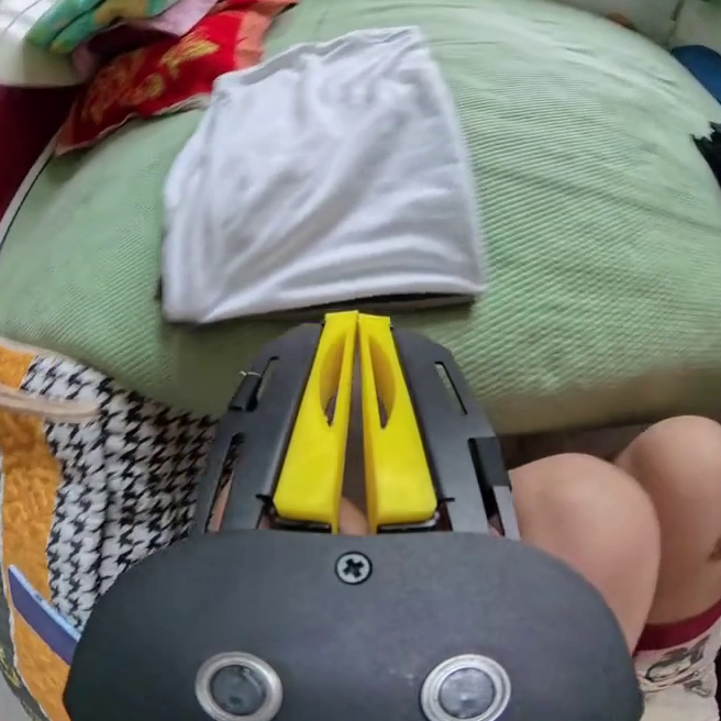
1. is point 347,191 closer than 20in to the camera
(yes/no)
Yes.
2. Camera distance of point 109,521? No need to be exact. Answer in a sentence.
Looking through the camera, point 109,521 is about 13in away.
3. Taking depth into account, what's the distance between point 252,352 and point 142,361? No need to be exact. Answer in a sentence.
The distance separating point 252,352 and point 142,361 is roughly 6in.
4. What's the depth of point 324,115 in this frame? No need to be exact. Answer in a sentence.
Point 324,115 appears at a camera distance of 12in.
